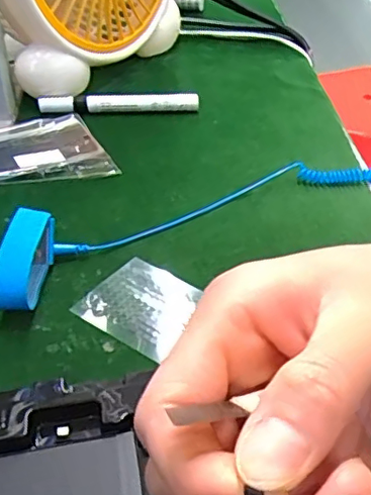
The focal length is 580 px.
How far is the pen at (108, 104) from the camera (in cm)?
53.5
